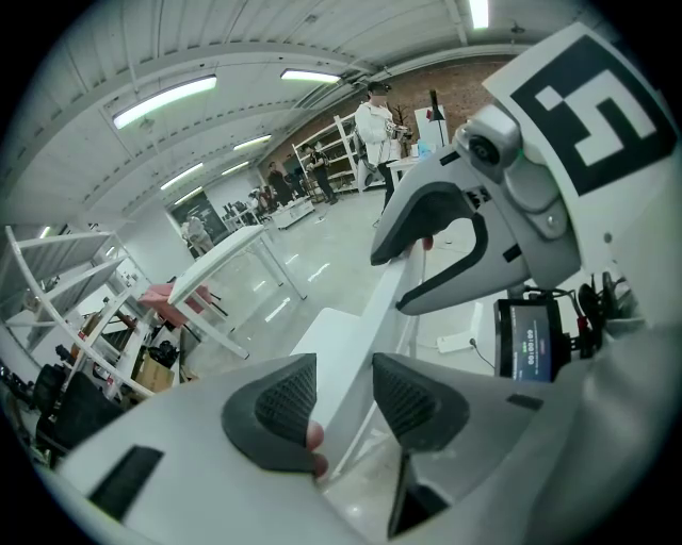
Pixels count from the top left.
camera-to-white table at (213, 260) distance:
2.9ft
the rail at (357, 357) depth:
0.4ft
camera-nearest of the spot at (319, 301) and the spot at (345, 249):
the spot at (319, 301)
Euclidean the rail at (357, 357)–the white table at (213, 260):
3.8ft
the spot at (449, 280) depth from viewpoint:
0.3ft
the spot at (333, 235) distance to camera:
8.0ft
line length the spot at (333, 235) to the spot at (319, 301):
4.3ft
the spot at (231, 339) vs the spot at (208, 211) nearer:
the spot at (231, 339)
